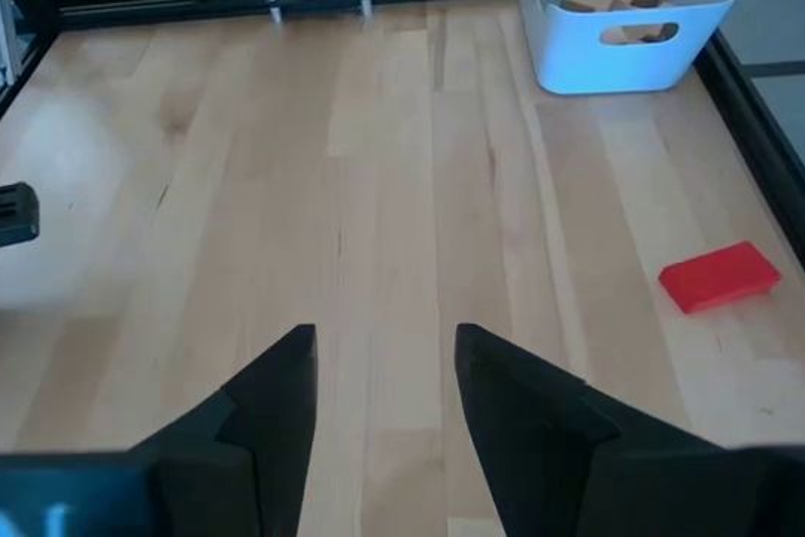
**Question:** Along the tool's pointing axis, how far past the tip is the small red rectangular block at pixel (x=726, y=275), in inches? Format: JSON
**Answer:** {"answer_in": 7.6}

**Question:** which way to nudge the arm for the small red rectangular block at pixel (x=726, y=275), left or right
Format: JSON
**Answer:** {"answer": "right"}

